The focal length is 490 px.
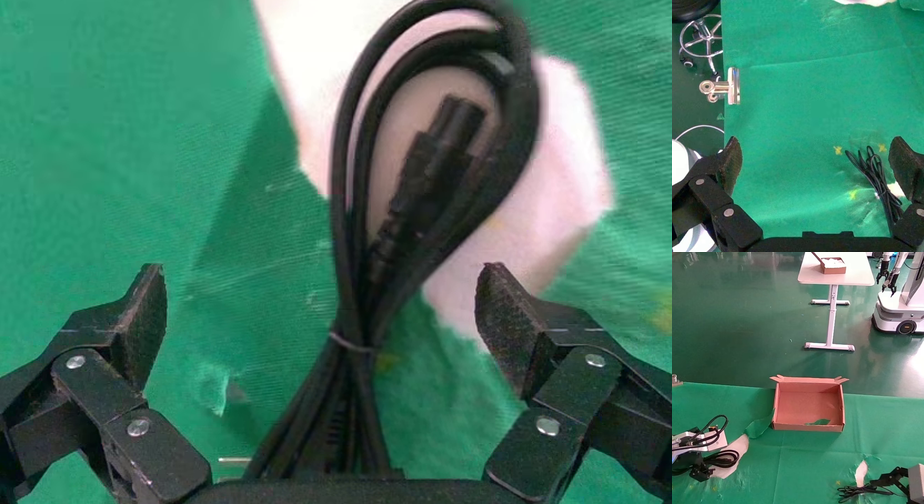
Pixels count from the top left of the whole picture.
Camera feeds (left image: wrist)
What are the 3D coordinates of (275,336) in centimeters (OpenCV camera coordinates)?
(-2.7, 3.7, 20.9)

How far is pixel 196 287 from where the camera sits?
0.214 m

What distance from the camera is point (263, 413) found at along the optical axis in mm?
223

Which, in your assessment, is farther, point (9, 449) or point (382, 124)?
point (382, 124)

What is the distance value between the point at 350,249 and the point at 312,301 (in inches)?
1.43

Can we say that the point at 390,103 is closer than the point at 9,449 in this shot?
No

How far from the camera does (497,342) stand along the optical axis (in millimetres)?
146

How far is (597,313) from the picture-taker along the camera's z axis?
16.8 cm

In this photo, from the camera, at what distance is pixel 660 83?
0.149 metres

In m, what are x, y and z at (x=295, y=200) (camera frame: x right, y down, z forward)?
(-0.016, -0.020, 0.189)

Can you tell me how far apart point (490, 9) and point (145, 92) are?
0.134 metres

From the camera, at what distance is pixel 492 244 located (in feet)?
0.565

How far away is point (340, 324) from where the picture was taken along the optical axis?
0.582ft

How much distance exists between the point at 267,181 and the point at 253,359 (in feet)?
0.268

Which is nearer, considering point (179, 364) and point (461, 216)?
point (461, 216)

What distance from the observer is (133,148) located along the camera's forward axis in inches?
8.00
